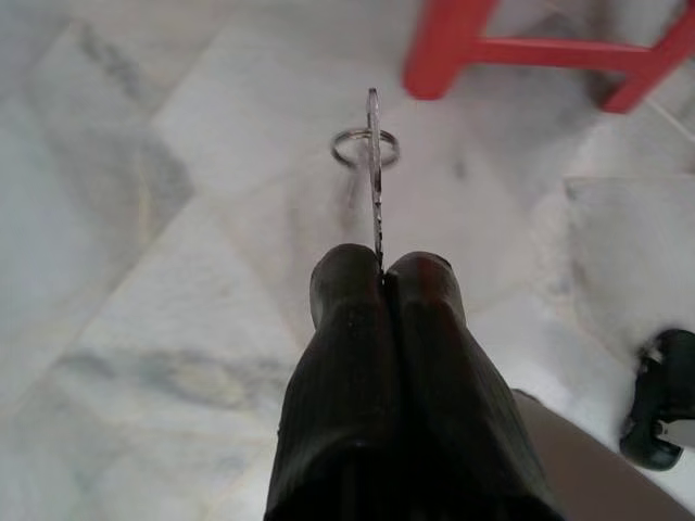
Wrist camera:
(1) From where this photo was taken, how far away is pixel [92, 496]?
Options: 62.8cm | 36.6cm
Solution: 62.8cm
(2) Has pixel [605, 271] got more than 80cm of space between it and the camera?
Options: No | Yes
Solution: No
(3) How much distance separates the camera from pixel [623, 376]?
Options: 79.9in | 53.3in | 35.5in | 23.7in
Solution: 23.7in
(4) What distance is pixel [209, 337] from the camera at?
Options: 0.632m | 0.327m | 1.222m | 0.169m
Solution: 0.632m
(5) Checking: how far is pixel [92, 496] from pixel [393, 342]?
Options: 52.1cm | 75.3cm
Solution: 75.3cm
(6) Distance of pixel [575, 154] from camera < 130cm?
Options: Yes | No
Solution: Yes
